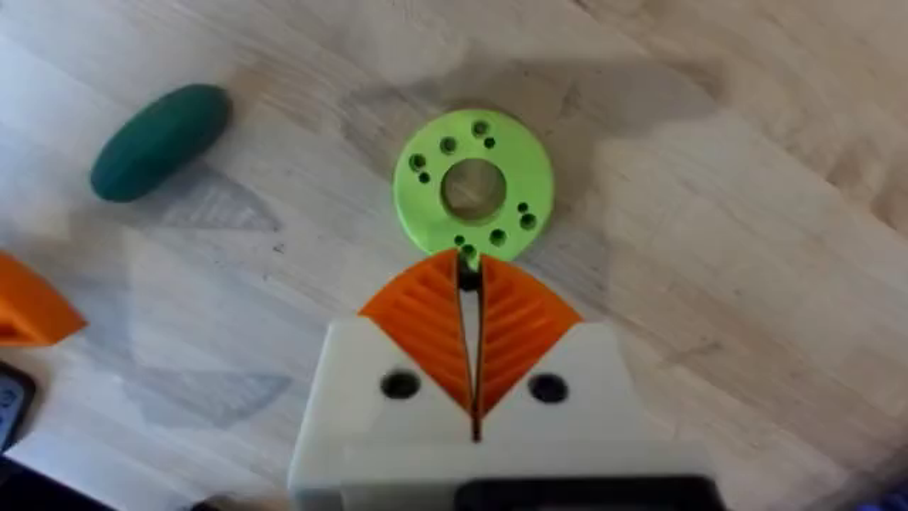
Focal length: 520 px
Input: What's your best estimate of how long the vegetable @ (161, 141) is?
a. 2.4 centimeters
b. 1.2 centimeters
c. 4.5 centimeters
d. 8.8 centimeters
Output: d
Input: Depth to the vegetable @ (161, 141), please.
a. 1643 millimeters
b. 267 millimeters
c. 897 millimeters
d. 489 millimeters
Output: b
